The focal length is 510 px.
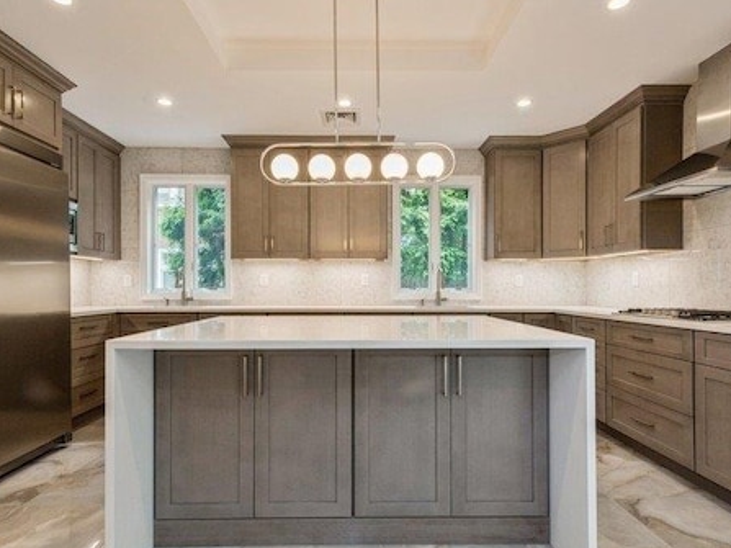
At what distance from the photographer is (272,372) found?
2148 millimetres

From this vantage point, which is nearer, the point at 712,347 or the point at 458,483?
the point at 458,483

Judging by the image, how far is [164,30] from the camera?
110 inches

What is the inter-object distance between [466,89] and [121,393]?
9.91ft

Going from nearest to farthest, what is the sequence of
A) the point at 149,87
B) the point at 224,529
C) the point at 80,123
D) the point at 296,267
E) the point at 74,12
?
the point at 224,529 < the point at 74,12 < the point at 149,87 < the point at 80,123 < the point at 296,267

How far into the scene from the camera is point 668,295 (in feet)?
12.9

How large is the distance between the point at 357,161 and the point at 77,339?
2.63 meters

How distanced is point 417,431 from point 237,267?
132 inches

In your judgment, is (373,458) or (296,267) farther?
(296,267)

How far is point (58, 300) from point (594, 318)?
148 inches

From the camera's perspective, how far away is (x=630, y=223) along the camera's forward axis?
3.93m

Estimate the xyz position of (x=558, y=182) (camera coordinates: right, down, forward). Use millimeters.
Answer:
(1766, -837, 4744)

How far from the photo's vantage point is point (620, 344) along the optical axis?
3.51 metres

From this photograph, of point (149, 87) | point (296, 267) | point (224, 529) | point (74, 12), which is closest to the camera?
point (224, 529)

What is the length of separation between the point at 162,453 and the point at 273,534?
584 millimetres

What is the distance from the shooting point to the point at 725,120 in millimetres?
3104

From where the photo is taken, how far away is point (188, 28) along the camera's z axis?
2.79m

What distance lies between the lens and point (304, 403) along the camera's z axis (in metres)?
2.15

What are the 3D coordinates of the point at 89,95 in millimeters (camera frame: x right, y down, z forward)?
(-2029, -1304, 3689)

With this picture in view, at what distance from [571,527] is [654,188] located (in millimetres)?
2295

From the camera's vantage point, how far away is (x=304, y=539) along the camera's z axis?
7.02 ft

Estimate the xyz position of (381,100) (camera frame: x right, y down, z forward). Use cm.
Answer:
(12, -129, 384)

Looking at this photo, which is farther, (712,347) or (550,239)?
(550,239)
